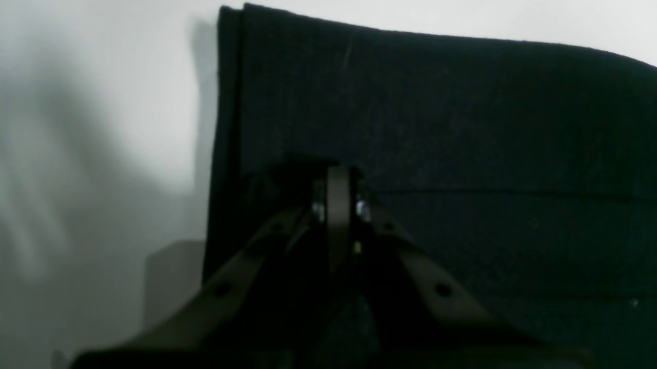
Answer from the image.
Q1. depth from camera for pixel (462, 239)
I need it in mm.
A1. approximately 125 mm

Q2. Depth to pixel (651, 313), please. I need it in mm.
A2. approximately 127 mm

Q3. What distance is the black cloth at (462, 127) from the camera at in mm?
A3. approximately 129 mm

Q4. hey which is further back, pixel (103, 90) or pixel (650, 36)
A4. pixel (650, 36)

Q5. From the black cloth at (462, 127), how far is pixel (651, 313) in mm?
A5. approximately 125 mm

Q6. Depth estimate for pixel (273, 226), please. I need it in mm.
A6. approximately 88 mm

Q7. Does pixel (261, 58) fall at a range of less than 80 mm from the camera? (Y/N)
A7. N

Q8. i need the depth for pixel (453, 63)
I need it in mm.
A8. approximately 138 mm

